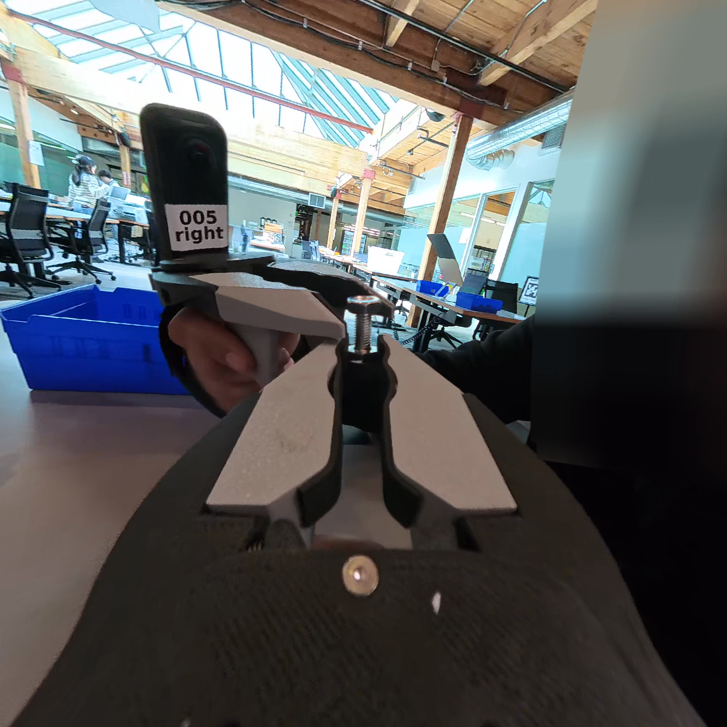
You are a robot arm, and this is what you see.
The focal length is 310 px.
extra depth of point (725, 709) over point (492, 444) (millimeters):
148
point (164, 314) distance from lens (millimeters):
191
camera range to point (128, 515) (millimeters):
253
relative depth point (397, 95) wrt point (186, 282) (millimeters):
3670
